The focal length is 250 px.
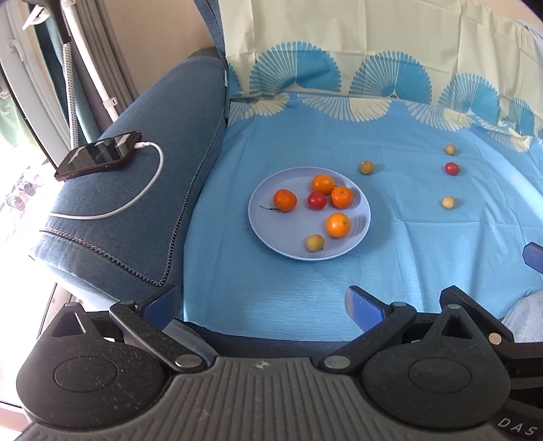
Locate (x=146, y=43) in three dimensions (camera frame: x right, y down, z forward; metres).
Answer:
(-0.448, -0.694, 0.691)

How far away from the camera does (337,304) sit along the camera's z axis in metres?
0.32

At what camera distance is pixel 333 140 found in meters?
0.52

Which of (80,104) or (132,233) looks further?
(80,104)

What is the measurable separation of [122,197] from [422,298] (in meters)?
0.42

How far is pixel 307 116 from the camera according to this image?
586 millimetres

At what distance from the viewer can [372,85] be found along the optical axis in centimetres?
58.2

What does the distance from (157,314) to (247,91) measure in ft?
2.19

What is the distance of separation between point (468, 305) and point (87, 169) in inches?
16.31

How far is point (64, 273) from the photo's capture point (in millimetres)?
216

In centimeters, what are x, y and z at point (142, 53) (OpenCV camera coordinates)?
(-47.4, -67.4, 72.2)

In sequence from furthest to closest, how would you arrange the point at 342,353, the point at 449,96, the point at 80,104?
the point at 80,104 > the point at 449,96 > the point at 342,353

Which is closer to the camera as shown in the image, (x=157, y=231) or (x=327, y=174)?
(x=157, y=231)

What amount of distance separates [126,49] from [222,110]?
0.60 m

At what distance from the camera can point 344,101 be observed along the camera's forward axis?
0.60 meters

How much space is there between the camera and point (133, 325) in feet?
0.24

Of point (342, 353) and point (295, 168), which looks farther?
point (295, 168)

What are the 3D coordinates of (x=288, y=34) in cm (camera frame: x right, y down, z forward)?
(6.2, -50.1, 51.6)

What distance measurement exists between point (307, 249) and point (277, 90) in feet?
1.60

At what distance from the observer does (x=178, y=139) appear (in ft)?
1.30

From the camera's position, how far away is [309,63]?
0.56 metres

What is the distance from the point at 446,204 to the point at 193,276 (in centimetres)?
44.5

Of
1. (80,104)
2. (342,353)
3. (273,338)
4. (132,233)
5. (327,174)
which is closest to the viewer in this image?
(342,353)
